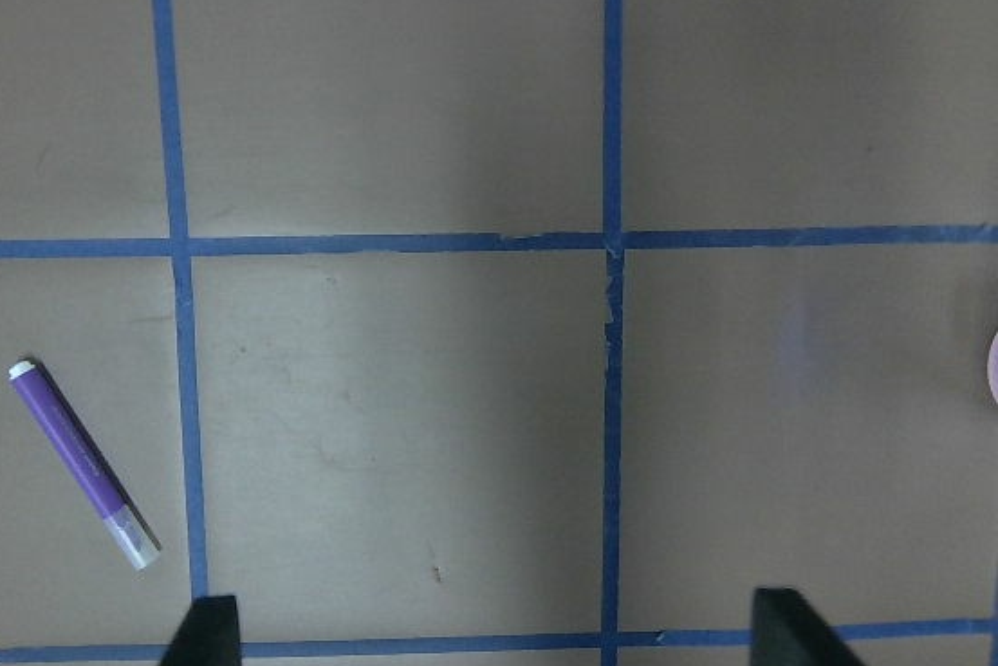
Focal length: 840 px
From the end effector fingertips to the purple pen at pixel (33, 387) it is 379 millimeters.
